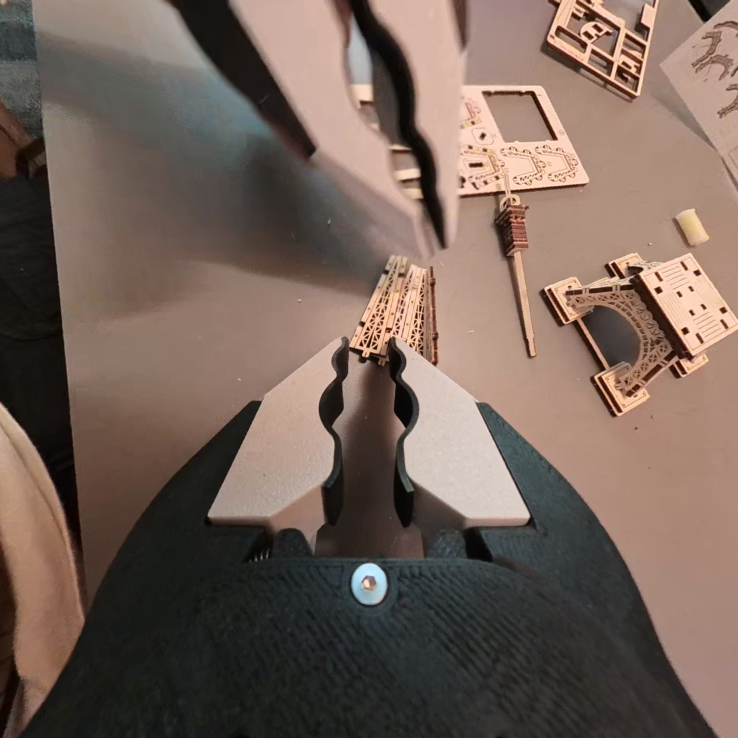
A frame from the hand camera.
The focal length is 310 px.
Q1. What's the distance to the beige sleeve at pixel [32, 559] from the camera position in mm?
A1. 135 millimeters

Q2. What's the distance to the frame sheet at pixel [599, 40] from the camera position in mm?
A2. 275 millimeters

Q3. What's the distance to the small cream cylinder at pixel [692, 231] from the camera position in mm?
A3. 224 millimeters

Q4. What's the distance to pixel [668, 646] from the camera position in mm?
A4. 148 millimeters

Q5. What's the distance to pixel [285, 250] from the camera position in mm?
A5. 164 millimeters

